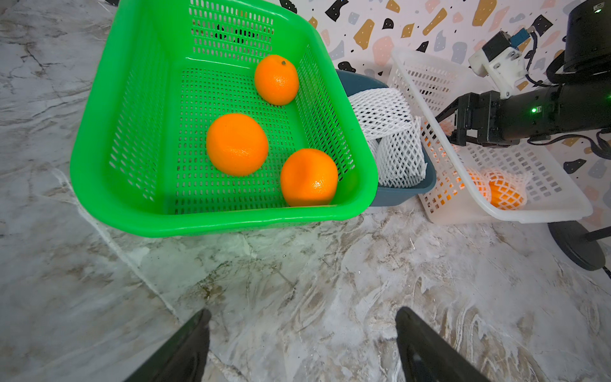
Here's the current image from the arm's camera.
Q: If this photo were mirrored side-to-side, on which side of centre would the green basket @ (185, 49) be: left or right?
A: Right
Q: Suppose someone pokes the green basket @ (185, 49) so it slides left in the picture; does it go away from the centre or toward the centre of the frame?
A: Away from the centre
